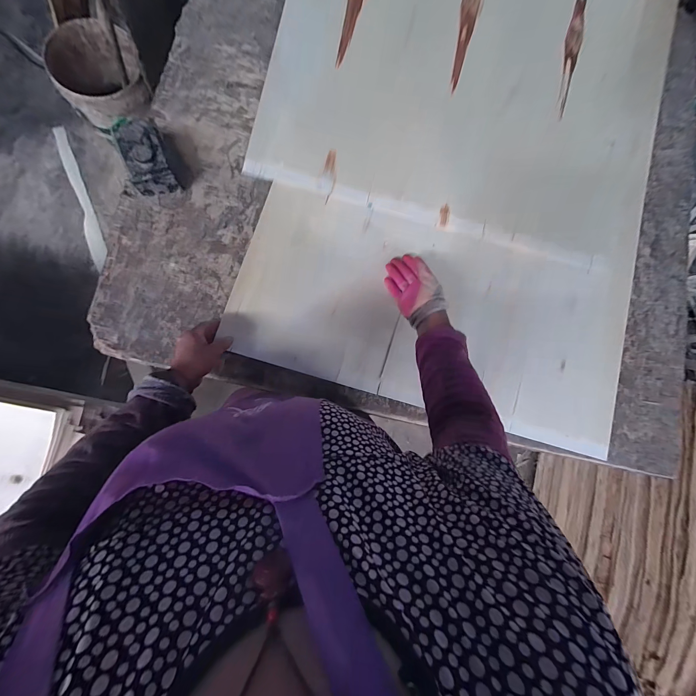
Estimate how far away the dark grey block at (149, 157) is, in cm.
53.7
